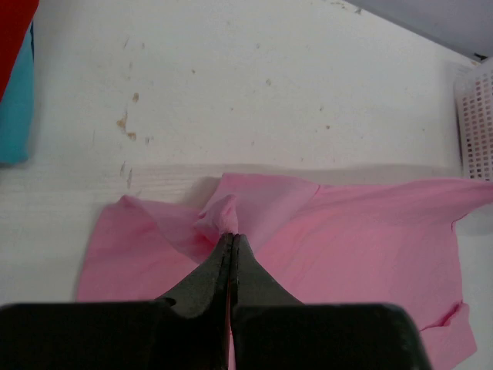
[INFO] measured depth of pixel <60, 63>: 0.257 metres
[INFO] distance camera to pixel <78, 105>: 0.261 metres
[INFO] pixel <380, 52> distance from lens: 0.499 metres
[INFO] distant one of pixel <87, 296>, pixel <350, 55>: Pixel <350, 55>
[INFO] sensor-to-pixel <177, 281> distance: 0.286 metres
[INFO] range pixel <350, 55> to pixel <87, 296>: 0.463 metres
